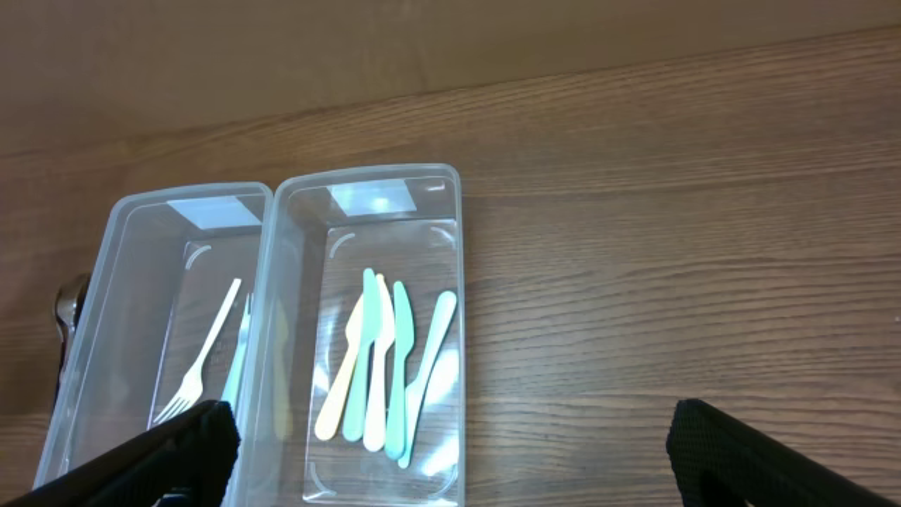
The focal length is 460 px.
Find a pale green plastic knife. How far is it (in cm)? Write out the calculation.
Position in the image: (355, 410)
Endpoints: (352, 441), (375, 277)
Size in the image = √((375 − 352)² + (441 − 277)²) = 166 px
Real size ≈ 16.7 cm
Distance from the camera = focal length × real size / size in the image = 460 × 16.7 / 166 = 46.3 cm
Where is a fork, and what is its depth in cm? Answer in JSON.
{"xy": [189, 393], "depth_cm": 49.4}
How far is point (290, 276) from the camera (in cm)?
48.1
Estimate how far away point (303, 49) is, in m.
0.519
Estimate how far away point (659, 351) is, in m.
0.433
